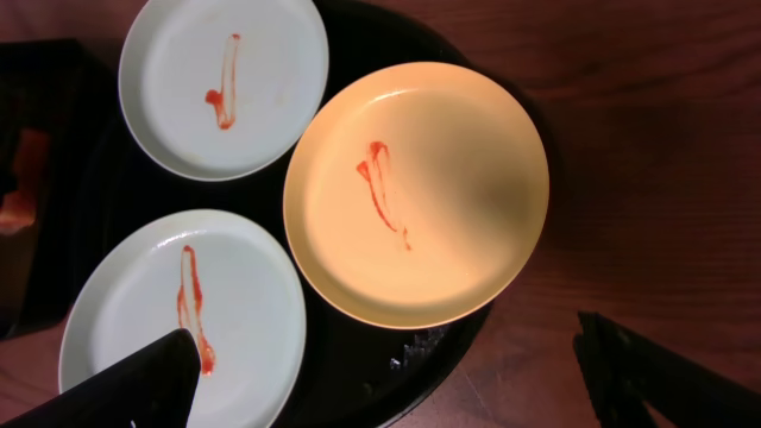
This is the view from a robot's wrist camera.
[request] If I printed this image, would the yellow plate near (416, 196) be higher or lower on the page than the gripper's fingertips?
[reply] In the image, the yellow plate near (416, 196) appears higher than the gripper's fingertips.
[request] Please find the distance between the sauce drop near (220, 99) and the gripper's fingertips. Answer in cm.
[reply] Roughly 29.6 centimetres.
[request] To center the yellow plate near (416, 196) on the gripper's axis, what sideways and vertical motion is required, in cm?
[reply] It's 2.7 centimetres right and 3.3 centimetres down in the gripper's frame.
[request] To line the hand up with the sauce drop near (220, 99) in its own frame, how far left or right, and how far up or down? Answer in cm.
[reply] The in-plane displacement from the gripper axis to the sauce drop near (220, 99) amounts to 13.4 centimetres left and 2.3 centimetres up.
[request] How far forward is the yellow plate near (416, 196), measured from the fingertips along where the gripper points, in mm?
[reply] 184 millimetres in the pointing direction.
